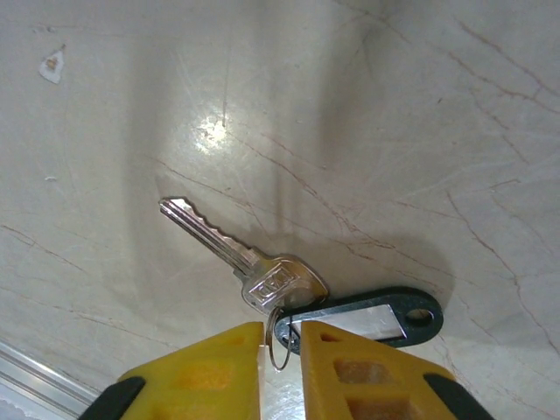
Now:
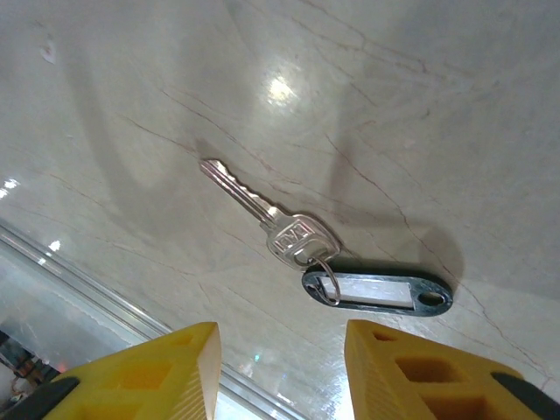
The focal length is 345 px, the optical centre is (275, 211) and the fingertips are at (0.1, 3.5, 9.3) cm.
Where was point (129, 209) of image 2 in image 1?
[121, 271]
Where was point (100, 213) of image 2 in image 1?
[71, 277]
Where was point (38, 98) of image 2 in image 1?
[12, 124]
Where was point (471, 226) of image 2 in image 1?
out of view
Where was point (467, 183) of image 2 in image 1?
out of view
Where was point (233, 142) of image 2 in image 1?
[311, 196]
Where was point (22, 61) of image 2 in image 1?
[2, 76]
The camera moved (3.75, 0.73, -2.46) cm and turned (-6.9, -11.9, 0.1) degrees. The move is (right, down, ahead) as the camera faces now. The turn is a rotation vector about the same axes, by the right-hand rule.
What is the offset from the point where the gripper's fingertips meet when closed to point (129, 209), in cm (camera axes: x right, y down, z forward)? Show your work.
In image 1: (121, 271)
Lens distortion: small
Corrected for the turn = (121, 271) rotated by (6.9, 11.9, -0.1) degrees = (202, 226)
Parallax in x = 202 - 129 = 73 px
Pixels from centre = 202 - 275 = -73 px
Depth = (focal length · move right - pixels from centre · move ahead) / parallax = (345 · 3.75 - (-73) · (-2.46)) / 73 = (1293.75 - 179.58) / 73 = 1114.17 / 73 = 15.3 cm
Right of the camera = (x - centre x) · depth / focal length = (129 - 275) · 15.3 / 345 = -6.5 cm
Down from the camera = (y - centre y) · depth / focal length = (209 - 211) · 15.3 / 345 = -0.1 cm
Offset = (right, down, depth) - fingertips = (-6.5, -0.1, 15.3) - (0.1, 3.5, 9.3) = (-6.6, -3.6, 6.0) cm
Between the fingers? no
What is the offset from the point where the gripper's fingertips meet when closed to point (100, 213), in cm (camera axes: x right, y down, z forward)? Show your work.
In image 1: (71, 277)
Lens distortion: small
Corrected for the turn = (71, 277) rotated by (6.9, 11.9, -0.1) degrees = (161, 231)
Parallax in x = 161 - 100 = 61 px
Pixels from centre = 161 - 275 = -114 px
Depth = (focal length · move right - pixels from centre · move ahead) / parallax = (345 · 3.75 - (-114) · (-2.46)) / 61 = (1293.75 - 280.44) / 61 = 1013.31 / 61 = 16.6 cm
Right of the camera = (x - centre x) · depth / focal length = (100 - 275) · 16.6 / 345 = -8.4 cm
Down from the camera = (y - centre y) · depth / focal length = (213 - 211) · 16.6 / 345 = 0.1 cm
Offset = (right, down, depth) - fingertips = (-8.4, 0.1, 16.6) - (0.1, 3.5, 9.3) = (-8.5, -3.4, 7.3) cm
Between the fingers? no
